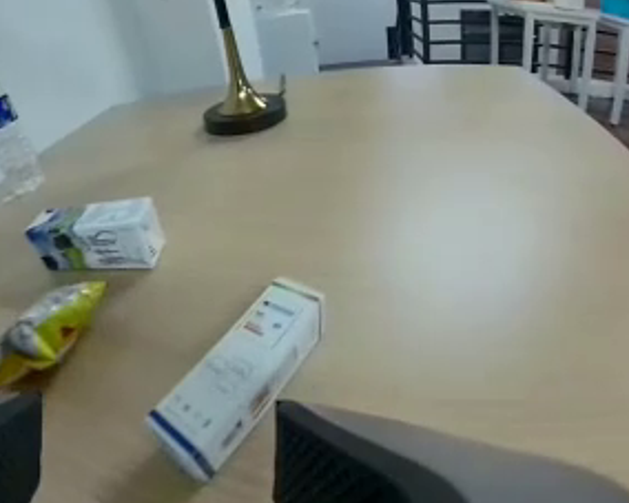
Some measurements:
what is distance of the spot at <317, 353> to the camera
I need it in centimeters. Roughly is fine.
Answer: It's 19 centimeters away.
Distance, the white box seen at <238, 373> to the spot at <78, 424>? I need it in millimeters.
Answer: I get 101 millimeters.
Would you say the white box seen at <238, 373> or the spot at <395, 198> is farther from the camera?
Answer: The spot at <395, 198> is more distant.
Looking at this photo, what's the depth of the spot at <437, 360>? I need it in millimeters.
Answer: 187 millimeters from the camera.
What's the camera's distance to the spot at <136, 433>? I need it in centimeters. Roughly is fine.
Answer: It's 15 centimeters away.
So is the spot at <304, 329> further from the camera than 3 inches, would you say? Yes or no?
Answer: Yes.
